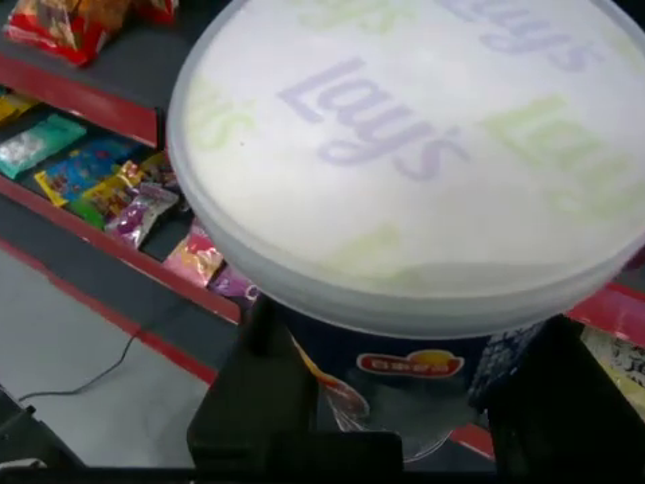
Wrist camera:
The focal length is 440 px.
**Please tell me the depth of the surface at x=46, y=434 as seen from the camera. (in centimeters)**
45.6 centimeters

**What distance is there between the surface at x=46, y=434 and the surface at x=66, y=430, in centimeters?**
90.4 centimeters

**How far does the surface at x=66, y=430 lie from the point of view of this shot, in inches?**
47.6 inches

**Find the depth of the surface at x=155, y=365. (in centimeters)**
128.0 centimeters

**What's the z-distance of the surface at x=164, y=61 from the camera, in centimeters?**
59.3 centimeters

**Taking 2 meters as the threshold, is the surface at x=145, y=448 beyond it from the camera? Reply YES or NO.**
NO

